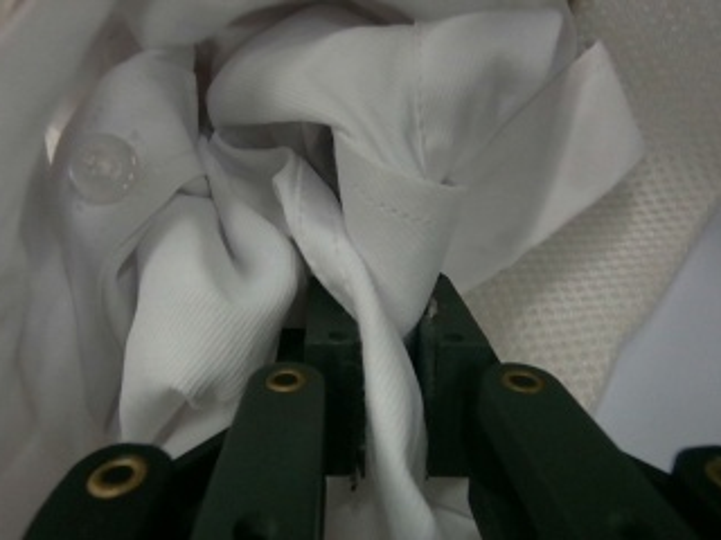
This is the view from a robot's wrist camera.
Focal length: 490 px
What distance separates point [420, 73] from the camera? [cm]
8.1cm.
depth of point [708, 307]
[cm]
15.8cm.
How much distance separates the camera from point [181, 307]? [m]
0.079m.
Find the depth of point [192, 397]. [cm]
7.6cm.
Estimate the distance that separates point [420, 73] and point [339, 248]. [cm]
3.2cm.
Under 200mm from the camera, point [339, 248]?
Yes.
